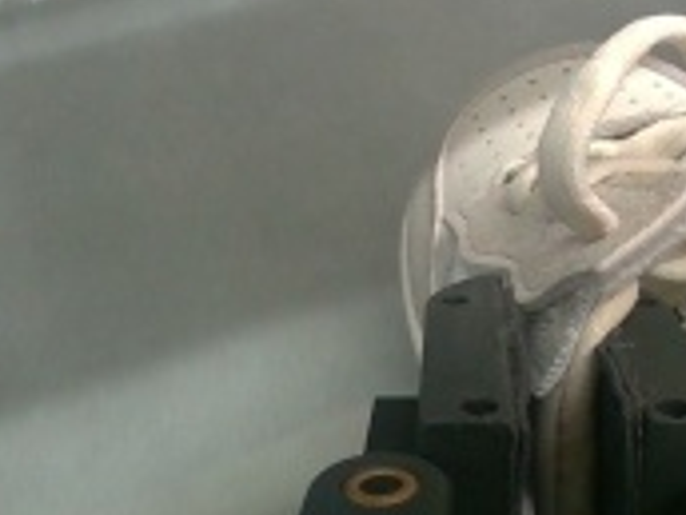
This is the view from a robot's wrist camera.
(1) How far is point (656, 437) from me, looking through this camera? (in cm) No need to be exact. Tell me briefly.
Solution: Point (656, 437) has a depth from the camera of 7 cm.
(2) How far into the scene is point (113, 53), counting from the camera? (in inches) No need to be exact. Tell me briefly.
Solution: From the lens, point (113, 53) is about 11 in away.
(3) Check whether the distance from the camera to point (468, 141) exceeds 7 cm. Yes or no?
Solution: Yes.
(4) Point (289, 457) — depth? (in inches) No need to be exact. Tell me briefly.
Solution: Point (289, 457) appears at a camera distance of 7 in.
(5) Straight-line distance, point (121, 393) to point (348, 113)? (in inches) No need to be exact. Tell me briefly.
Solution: Point (121, 393) and point (348, 113) sit about 4 in from each other.
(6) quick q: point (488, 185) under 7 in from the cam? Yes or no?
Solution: Yes.
